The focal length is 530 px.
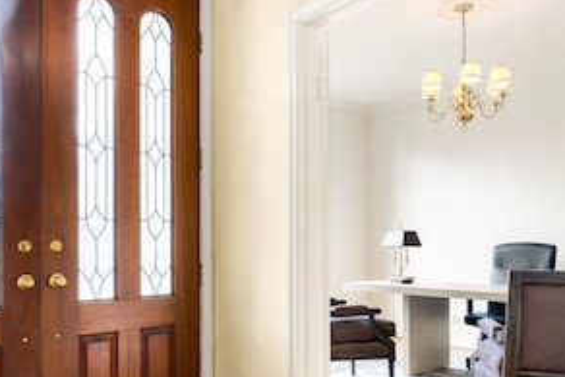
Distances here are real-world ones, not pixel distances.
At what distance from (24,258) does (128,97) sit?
0.96 m

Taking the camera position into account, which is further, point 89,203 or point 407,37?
point 407,37

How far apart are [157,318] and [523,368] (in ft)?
6.15

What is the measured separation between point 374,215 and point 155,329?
474 cm

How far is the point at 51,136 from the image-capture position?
7.91 ft

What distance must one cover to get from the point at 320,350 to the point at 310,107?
1.18 metres

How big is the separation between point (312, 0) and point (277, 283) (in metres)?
1.31

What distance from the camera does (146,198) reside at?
2748mm

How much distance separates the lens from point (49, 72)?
2446mm

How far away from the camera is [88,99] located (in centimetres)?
258

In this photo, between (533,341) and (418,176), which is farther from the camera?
(418,176)

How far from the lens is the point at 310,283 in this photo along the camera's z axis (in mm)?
2550

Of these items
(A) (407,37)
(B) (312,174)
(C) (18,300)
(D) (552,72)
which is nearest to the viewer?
(C) (18,300)

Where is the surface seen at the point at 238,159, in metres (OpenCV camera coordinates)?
(-0.25, -0.14, 2.90)

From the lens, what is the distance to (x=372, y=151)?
714 centimetres

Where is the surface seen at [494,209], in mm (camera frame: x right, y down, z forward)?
(2215, 262, 5905)

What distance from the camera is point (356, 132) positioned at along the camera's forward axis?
278 inches

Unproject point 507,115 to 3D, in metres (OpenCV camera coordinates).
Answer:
(2.29, -0.71, 5.88)

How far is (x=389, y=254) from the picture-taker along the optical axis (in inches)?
268

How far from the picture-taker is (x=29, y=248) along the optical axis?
7.48ft

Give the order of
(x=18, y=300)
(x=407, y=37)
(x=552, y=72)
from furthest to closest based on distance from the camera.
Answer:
(x=552, y=72) → (x=407, y=37) → (x=18, y=300)

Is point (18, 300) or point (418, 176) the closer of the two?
point (18, 300)

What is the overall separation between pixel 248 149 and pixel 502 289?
6.83 ft
